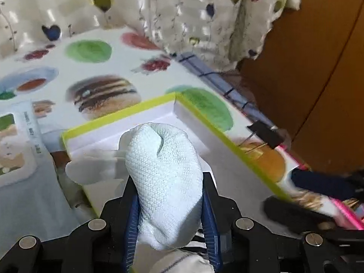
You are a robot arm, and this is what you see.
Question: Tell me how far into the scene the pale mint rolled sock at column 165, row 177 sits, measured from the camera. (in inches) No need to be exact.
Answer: 4 inches.

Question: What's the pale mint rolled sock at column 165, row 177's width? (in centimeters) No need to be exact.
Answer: 3 centimeters.

